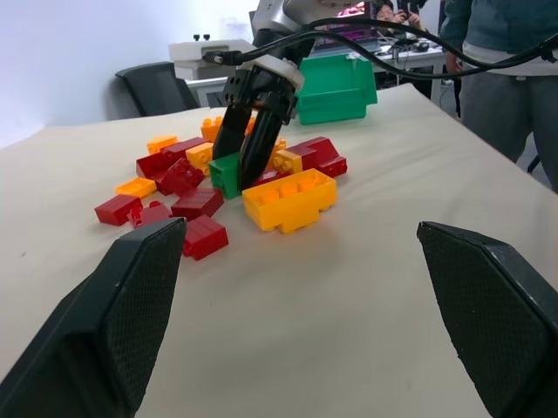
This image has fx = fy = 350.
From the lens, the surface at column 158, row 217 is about 0.262 m away.
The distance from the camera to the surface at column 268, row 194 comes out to 0.260 m.
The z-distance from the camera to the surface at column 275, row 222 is 0.256 m.
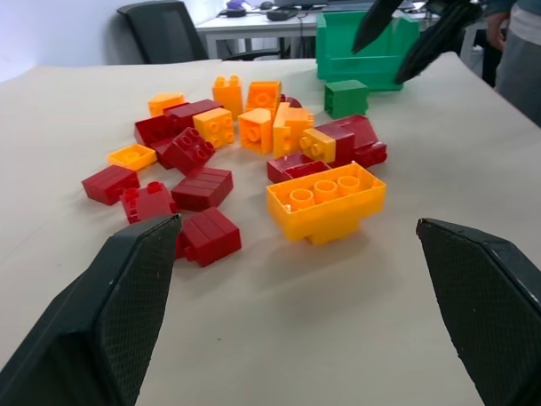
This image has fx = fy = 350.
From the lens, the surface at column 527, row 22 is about 0.830 m away.
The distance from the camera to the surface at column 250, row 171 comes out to 0.304 m.
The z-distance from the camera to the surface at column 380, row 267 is 0.200 m.
